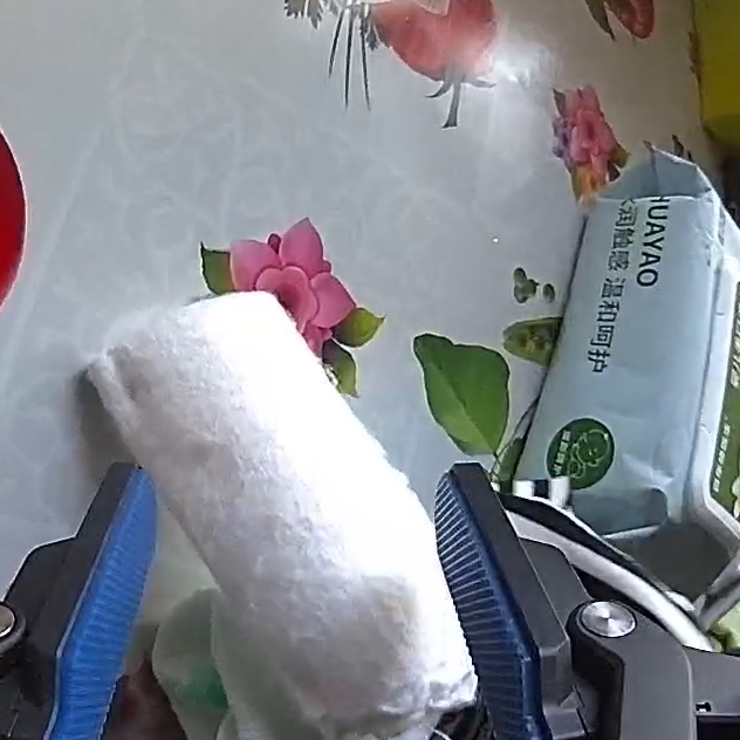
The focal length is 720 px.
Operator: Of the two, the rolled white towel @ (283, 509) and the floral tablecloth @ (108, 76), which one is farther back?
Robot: The floral tablecloth sits farther back.
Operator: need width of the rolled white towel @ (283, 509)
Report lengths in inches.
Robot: About 1.7 inches across.
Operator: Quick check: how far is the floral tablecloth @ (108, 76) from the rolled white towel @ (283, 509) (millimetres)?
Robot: Around 108 millimetres.
